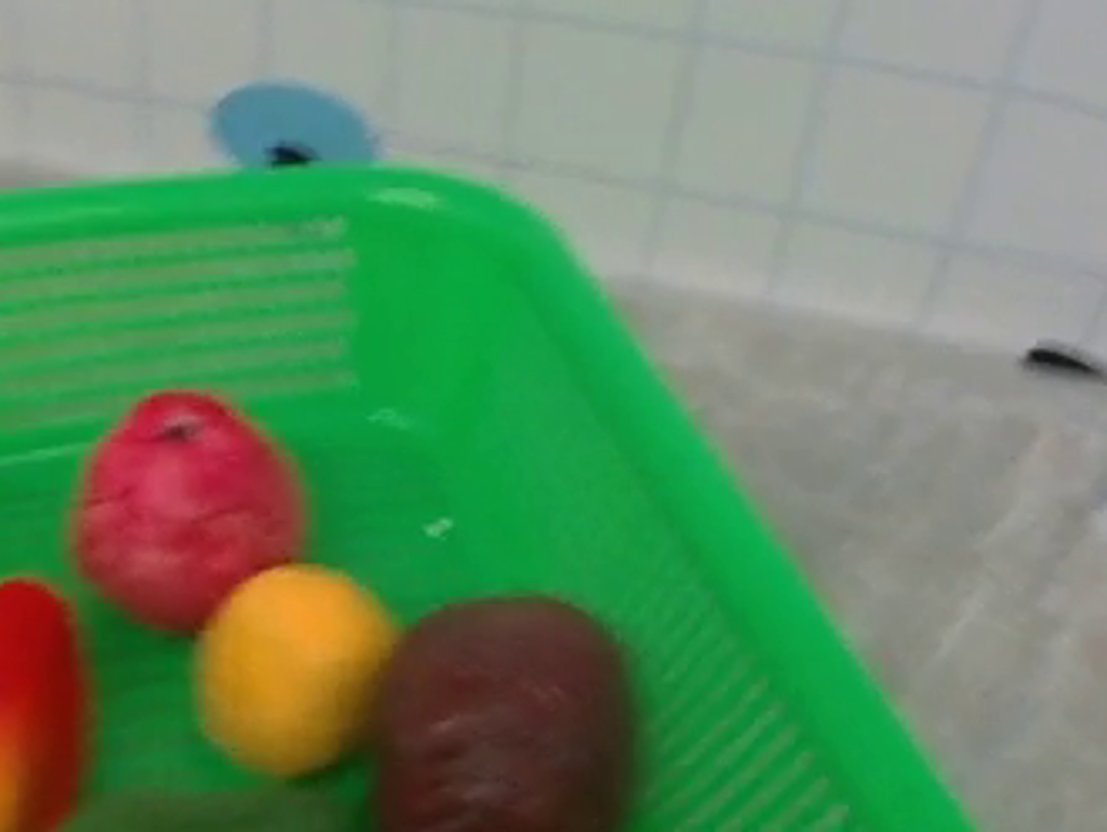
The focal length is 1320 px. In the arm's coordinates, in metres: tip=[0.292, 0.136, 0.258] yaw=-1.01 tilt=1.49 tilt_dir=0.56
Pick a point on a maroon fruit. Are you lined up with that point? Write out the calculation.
Maroon fruit: pixel (508, 753)
Spot straight below the gripper: below the picture
Offset right in the picture ≈ 0.015 m
Offset up in the picture ≈ 0.141 m
Picture right, in the arm's axes = (cos(yaw), sin(yaw)) = (cos(-1.01), sin(-1.01)) = (0.532, -0.847)
Picture up, in the arm's axes = (-sin(yaw), cos(yaw)) = (0.847, 0.532)
Move = offset right · picture right + offset up · picture up = 0.015 · (0.532, -0.847) + 0.141 · (0.847, 0.532) = (0.127, 0.062) m
Goal = tip + move = (0.292, 0.136) + (0.127, 0.062) = (0.419, 0.198) m
Length of the move = √(0.127² + 0.062²) = 0.141 m
Lined up (within 0.02 m)? 0.141 ≥ 0.02, so no
